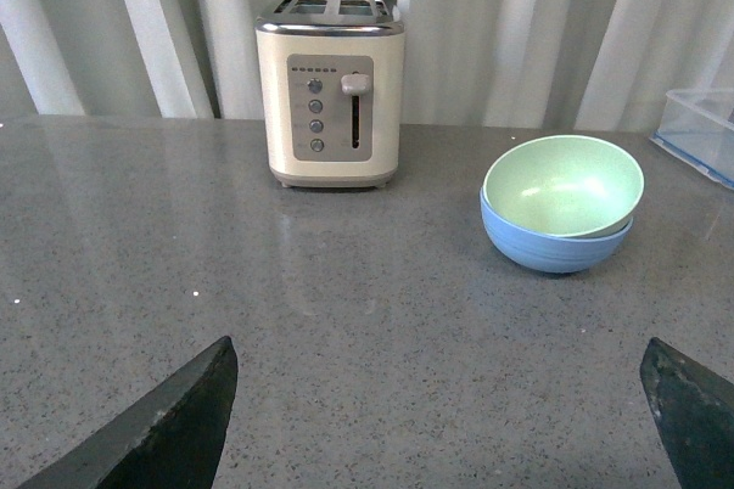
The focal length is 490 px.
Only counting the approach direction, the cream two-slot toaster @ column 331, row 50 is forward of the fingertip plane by 16.6 inches.
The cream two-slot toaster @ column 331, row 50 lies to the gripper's left.
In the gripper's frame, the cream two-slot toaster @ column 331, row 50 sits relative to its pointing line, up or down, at 0.2 inches up.
